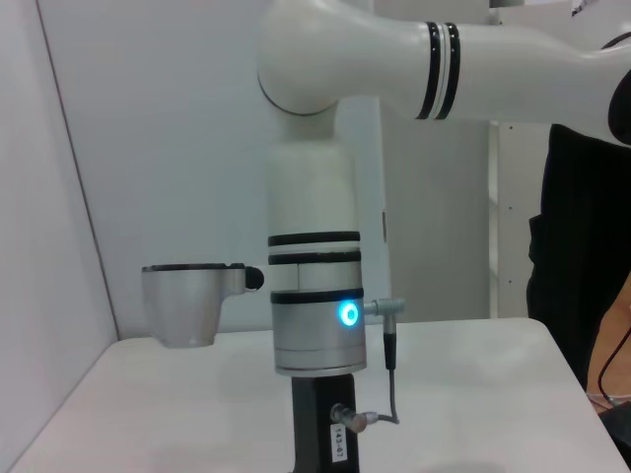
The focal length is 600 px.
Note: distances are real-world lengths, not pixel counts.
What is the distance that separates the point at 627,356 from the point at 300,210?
71.65 inches

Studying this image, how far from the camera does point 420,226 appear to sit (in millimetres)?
2005

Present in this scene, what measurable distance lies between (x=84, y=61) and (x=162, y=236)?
0.24 meters

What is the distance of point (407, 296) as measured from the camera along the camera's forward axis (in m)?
2.10

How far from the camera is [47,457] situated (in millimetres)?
637

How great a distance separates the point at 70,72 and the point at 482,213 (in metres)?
1.52

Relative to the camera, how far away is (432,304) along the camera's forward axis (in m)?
2.11

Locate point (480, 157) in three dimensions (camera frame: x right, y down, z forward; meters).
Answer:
(0.547, -0.264, 1.925)

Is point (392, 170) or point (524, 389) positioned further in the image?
point (392, 170)

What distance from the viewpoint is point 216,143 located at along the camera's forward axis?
2.499 feet

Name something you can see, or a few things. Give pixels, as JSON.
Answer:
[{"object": "dark-clothed person", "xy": [581, 297]}]

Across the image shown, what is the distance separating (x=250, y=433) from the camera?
641 mm

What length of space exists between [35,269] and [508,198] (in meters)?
1.56

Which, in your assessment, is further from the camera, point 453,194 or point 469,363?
point 453,194

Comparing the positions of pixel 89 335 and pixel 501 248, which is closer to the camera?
pixel 89 335

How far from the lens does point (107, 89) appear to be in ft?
2.45

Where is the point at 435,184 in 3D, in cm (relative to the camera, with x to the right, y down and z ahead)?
(40.8, -17.8, 194.9)

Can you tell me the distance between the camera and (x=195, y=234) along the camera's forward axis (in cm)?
80.7
